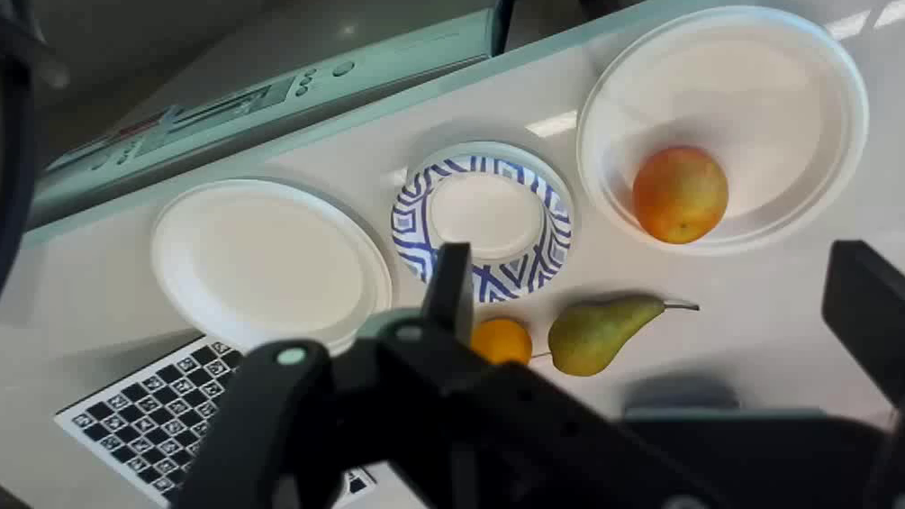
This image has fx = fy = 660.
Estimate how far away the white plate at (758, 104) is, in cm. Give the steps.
Real span ≈ 22.2 cm
Edge pixels: (577, 155), (868, 106)
Apparent span = √((868 - 577)² + (155 - 106)²) = 295 px
Distance = focal length × real span / apparent span = 660 × 22.2 / 295 = 49.7 cm
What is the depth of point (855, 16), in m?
0.473
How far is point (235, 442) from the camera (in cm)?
8.9
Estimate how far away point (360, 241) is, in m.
0.605
